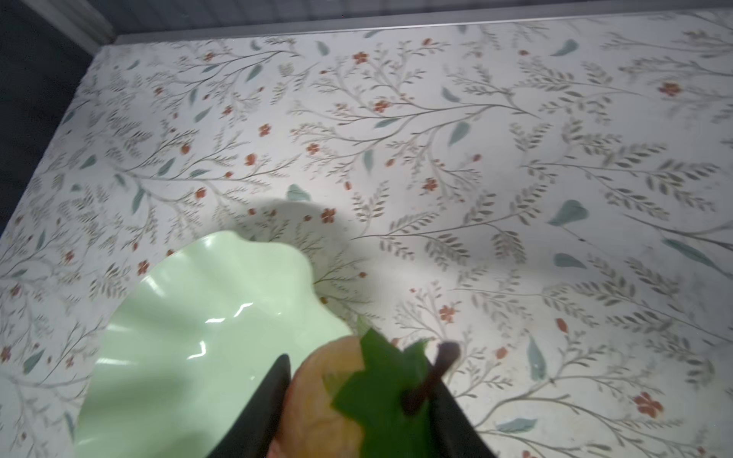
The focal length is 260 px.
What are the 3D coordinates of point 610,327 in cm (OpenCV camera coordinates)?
(19.4, 7.3, 19.3)

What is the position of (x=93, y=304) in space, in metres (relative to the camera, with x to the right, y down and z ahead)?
(-0.313, 0.092, 0.310)

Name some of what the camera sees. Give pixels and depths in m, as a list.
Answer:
- strawberry [317, 405]: 0.067 m

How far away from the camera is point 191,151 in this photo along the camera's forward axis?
1.122 feet

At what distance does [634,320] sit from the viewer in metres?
0.191

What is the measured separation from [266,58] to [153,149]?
7.81 inches

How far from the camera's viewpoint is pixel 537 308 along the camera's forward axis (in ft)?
0.679

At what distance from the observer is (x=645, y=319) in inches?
7.48

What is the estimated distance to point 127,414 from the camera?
213 mm

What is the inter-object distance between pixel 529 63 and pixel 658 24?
11.4 cm

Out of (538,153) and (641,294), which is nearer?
(641,294)

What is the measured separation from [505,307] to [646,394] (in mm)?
97

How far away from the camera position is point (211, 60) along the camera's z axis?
38.3 cm

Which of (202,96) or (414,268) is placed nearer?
(414,268)

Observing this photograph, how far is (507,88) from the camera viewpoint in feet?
0.867

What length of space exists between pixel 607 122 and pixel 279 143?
0.331m

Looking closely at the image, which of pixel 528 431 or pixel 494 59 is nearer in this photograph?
pixel 528 431

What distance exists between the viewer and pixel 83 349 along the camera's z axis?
0.296m
